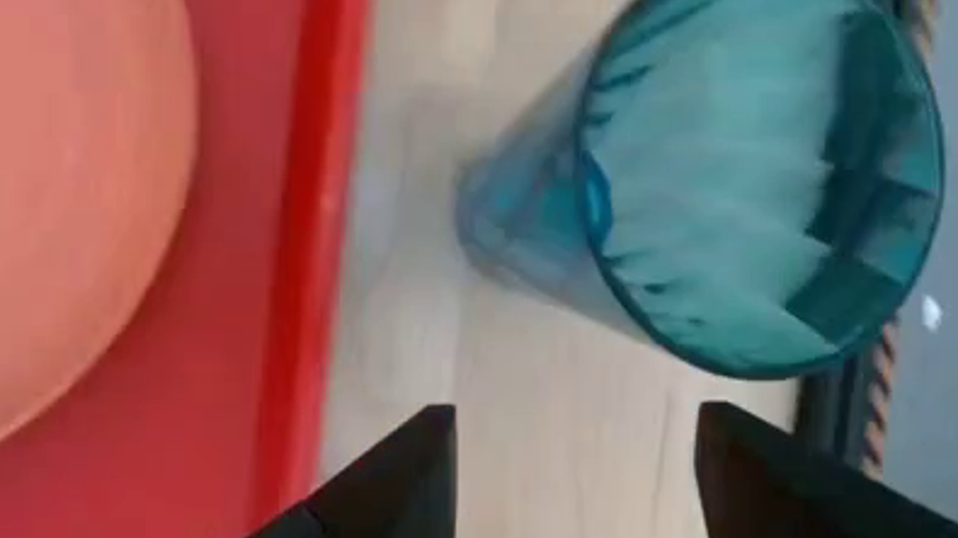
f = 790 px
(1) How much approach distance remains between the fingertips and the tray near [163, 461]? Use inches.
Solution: Roughly 5.4 inches
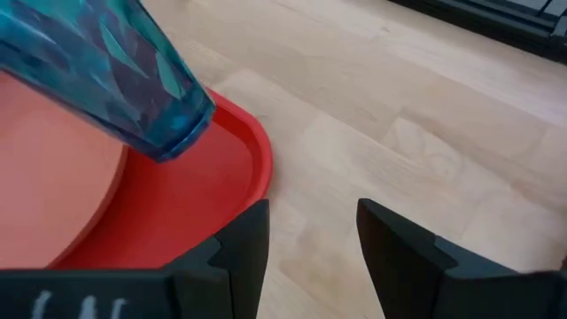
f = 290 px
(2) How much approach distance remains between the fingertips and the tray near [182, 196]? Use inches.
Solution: Roughly 5.3 inches
